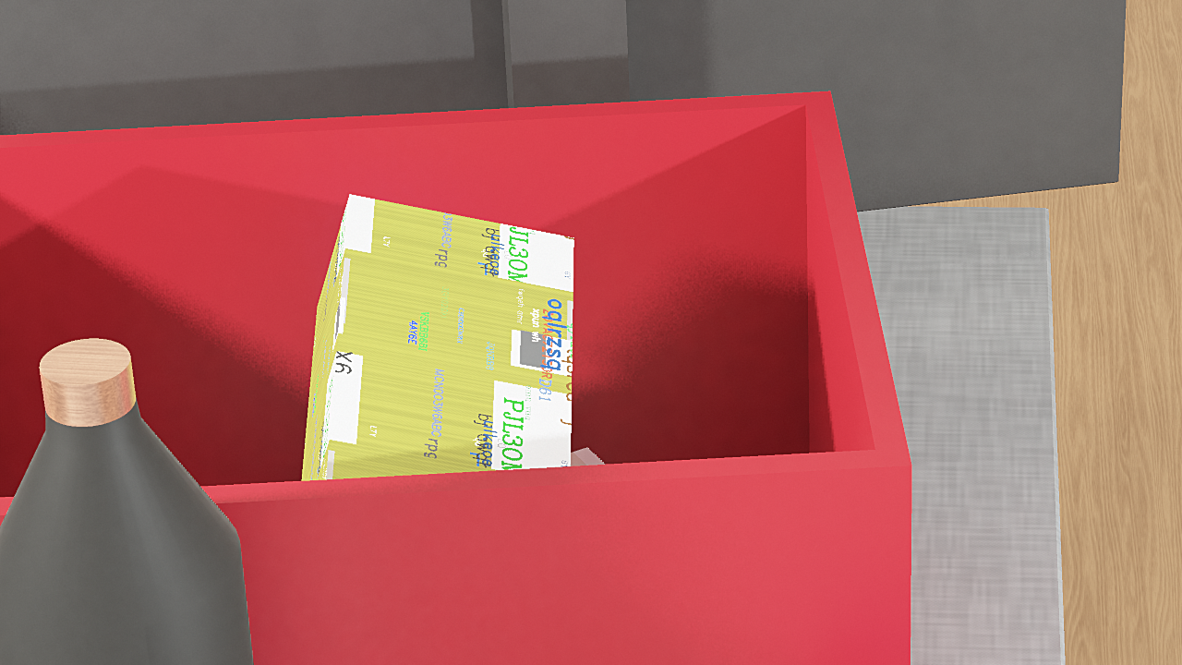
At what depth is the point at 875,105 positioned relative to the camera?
5.479 ft

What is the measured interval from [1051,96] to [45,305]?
1.668 feet

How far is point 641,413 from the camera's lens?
154.7 cm

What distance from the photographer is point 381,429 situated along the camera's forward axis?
1295 millimetres

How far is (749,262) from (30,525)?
460 millimetres

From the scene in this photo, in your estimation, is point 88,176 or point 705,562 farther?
point 88,176

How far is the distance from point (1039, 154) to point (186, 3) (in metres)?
0.43

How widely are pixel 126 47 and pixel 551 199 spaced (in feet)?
0.77

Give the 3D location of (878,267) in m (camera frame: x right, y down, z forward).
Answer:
(0.150, -0.034, 1.792)

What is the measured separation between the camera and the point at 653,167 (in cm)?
148.4

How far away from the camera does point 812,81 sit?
1658 mm

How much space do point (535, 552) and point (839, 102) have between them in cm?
49.1

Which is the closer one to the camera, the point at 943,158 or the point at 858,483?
the point at 858,483

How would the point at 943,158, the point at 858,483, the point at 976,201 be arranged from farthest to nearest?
1. the point at 976,201
2. the point at 943,158
3. the point at 858,483

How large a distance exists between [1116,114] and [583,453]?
35.1 centimetres

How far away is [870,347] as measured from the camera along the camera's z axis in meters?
1.29

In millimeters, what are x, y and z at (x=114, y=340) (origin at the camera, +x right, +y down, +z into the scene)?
(-211, 3, 1518)

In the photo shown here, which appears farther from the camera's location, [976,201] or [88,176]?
[976,201]

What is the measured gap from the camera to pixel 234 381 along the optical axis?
5.024 ft

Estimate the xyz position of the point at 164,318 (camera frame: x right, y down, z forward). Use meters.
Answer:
(-0.188, -0.006, 1.513)

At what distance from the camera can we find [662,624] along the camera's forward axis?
125.5 centimetres

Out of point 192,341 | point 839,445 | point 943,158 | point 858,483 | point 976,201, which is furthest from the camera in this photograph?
point 976,201

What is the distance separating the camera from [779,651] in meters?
1.26
